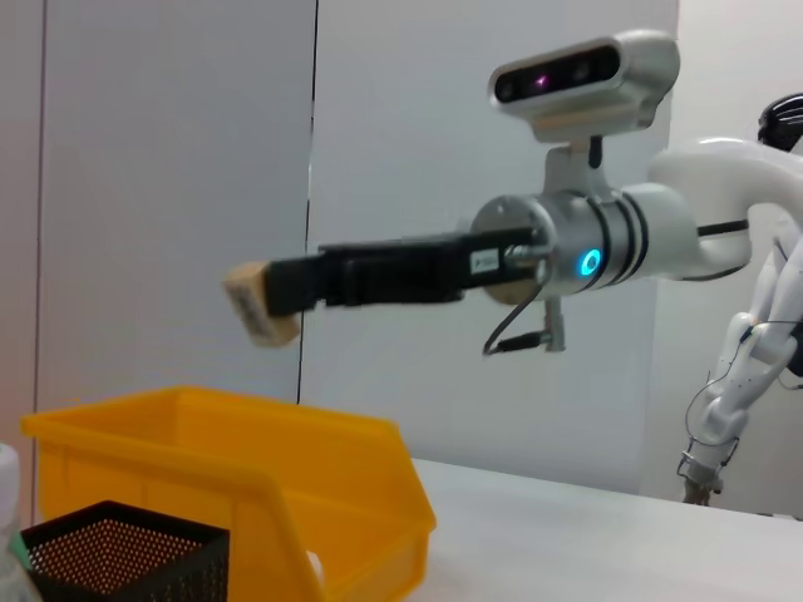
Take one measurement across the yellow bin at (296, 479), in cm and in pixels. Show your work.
Physical size ≈ 24.2 cm
Edges: (40, 468), (433, 528)
Size in the image = √((433 - 40)² + (528 - 468)²) = 398 px
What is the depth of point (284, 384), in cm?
91.6
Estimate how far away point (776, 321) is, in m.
1.77
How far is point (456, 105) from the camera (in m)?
0.86
